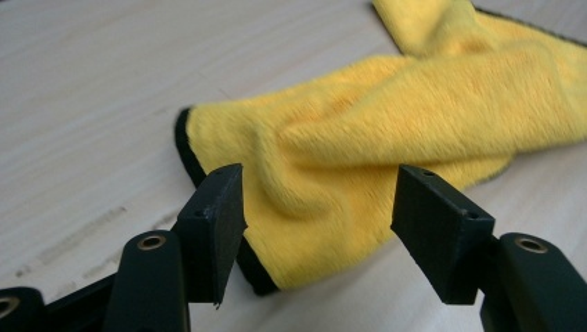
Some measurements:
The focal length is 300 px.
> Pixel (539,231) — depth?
approx. 161 millimeters
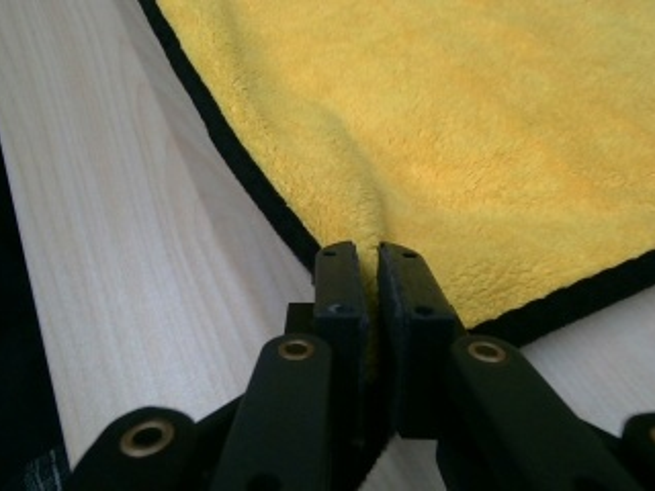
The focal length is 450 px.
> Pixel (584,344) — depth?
approx. 137 millimeters
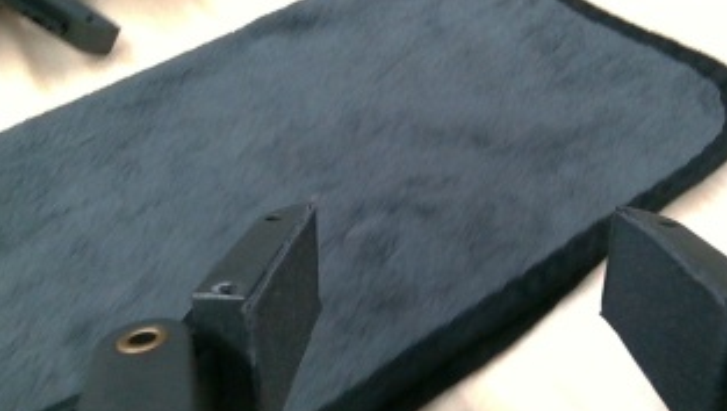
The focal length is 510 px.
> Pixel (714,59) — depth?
approx. 190 millimeters
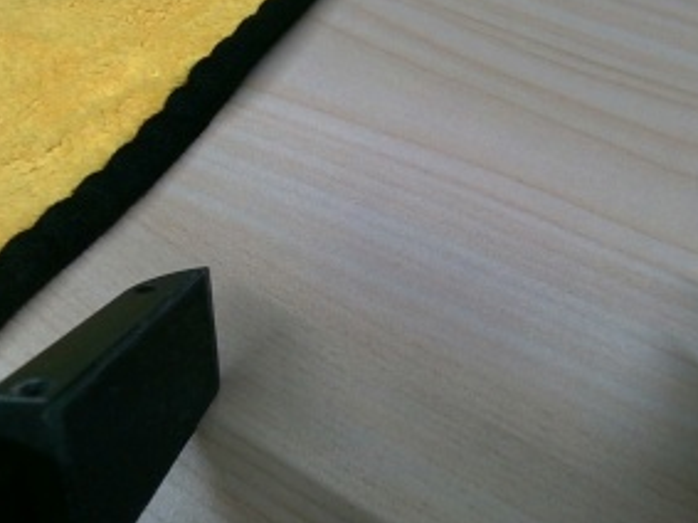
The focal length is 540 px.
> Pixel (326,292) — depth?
approx. 106 millimeters
